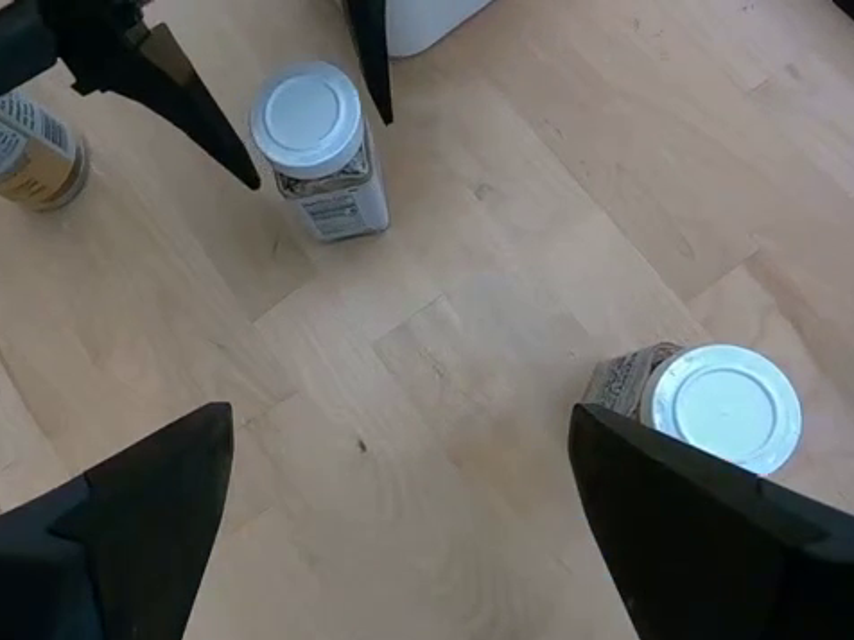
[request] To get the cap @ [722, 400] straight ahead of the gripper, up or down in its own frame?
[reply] To aim directly at the cap @ [722, 400], the end effector must shift, in its own frame, down.
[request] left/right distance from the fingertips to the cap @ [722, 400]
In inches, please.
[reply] Estimate: 4.3 inches to the right.
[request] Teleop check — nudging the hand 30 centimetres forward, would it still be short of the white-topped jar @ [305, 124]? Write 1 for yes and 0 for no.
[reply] 0
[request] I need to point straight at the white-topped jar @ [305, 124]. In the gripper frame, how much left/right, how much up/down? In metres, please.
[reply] It's 0.027 metres to the left and 0.050 metres up.
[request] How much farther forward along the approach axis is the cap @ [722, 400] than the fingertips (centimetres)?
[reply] Estimated 6.8 centimetres.
